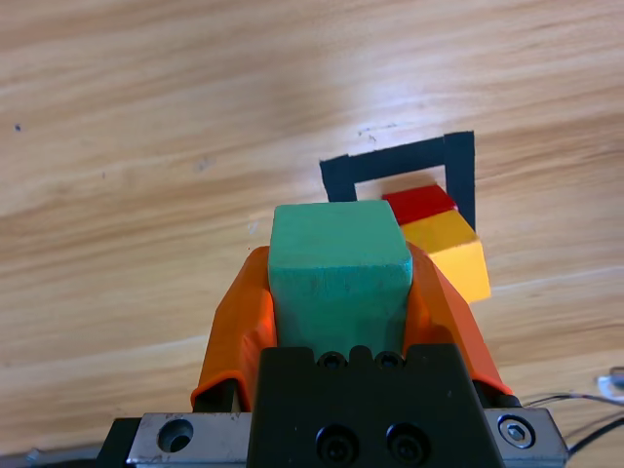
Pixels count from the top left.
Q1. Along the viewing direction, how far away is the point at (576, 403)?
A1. 0.367 meters

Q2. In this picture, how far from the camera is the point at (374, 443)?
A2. 0.062 meters

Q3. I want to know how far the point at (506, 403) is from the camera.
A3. 0.084 meters

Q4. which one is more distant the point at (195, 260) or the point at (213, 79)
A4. the point at (195, 260)

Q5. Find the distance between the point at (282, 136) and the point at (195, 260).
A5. 0.118 meters

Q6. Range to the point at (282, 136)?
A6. 0.251 meters

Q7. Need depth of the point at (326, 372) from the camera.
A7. 0.076 meters

